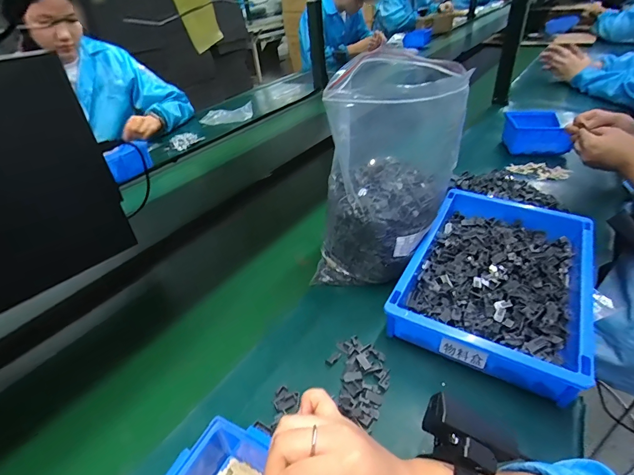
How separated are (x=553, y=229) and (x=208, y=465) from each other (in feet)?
1.87

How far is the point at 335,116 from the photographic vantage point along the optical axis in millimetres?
397

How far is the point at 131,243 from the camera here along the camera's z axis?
650 millimetres

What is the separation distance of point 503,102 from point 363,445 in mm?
1199

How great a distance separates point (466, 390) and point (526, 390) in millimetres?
61

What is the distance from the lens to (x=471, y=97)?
1209 millimetres

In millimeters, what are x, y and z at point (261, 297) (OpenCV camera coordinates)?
(-97, 105, 632)

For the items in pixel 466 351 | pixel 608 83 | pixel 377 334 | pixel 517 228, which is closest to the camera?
pixel 466 351

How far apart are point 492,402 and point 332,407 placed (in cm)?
22.0

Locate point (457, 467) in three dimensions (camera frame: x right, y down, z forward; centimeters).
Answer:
(10.7, 17.6, 27.6)

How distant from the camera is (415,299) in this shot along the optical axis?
0.47m

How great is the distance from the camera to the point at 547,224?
56.5 cm

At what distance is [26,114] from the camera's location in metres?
0.57

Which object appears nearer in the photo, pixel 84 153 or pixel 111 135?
pixel 84 153

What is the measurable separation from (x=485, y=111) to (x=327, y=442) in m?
1.19

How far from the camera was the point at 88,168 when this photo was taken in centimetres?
61.4

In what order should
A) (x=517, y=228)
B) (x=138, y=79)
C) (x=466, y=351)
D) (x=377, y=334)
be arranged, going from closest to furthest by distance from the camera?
(x=466, y=351) < (x=377, y=334) < (x=517, y=228) < (x=138, y=79)

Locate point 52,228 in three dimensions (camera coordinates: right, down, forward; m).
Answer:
(-0.433, -0.014, 0.590)

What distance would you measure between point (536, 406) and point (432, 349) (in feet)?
0.39

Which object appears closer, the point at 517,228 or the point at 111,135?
the point at 517,228

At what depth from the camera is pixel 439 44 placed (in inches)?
99.41

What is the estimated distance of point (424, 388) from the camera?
0.41 m

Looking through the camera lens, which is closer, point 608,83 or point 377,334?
point 377,334
